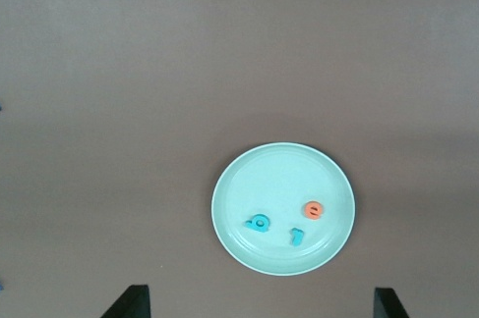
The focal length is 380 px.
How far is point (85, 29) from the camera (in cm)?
48.7
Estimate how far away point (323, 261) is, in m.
0.55
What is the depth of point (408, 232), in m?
0.56
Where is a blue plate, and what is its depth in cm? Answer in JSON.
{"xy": [265, 227], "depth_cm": 54.8}
